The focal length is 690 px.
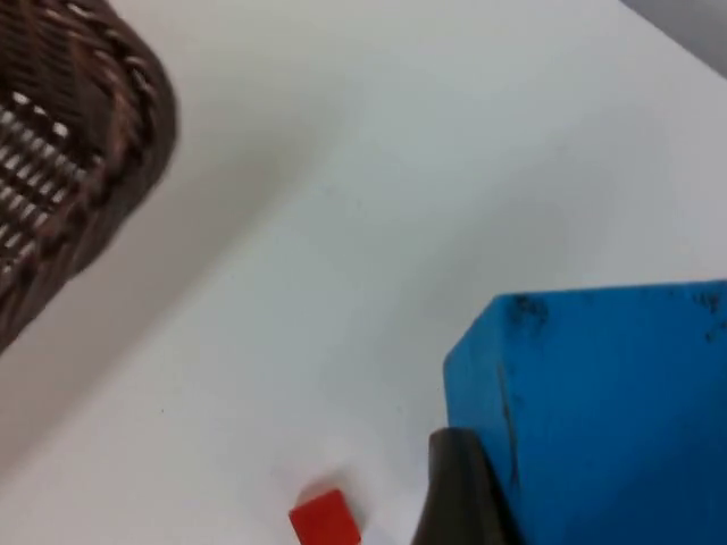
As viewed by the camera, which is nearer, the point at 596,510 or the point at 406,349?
the point at 596,510

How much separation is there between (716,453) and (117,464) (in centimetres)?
34.6

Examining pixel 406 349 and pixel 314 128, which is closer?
pixel 406 349

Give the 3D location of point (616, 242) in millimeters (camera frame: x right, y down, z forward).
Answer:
(154, -30, 423)

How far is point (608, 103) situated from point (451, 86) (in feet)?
0.331

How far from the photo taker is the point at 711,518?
9.1 cm

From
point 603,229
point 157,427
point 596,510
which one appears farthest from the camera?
point 603,229

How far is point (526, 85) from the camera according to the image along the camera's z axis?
0.450 m

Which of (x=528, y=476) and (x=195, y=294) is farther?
(x=195, y=294)

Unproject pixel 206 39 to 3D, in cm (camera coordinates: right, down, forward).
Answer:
(-10.1, -16.4, 45.3)

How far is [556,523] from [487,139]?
377 mm

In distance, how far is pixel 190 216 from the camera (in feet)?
1.377

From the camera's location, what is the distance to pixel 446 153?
0.436 m

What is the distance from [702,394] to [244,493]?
317 mm

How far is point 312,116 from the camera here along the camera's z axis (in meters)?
0.440

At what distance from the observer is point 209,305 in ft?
1.330

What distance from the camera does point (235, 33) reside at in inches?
17.89

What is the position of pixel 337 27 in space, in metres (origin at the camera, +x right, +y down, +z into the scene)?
(-0.016, -0.174, 0.458)

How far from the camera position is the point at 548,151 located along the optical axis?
0.438 metres

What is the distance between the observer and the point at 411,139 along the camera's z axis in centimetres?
43.8

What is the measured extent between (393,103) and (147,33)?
0.166 m

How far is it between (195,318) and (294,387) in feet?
0.232

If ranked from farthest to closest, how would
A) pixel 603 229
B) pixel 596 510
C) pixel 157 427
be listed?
pixel 603 229, pixel 157 427, pixel 596 510
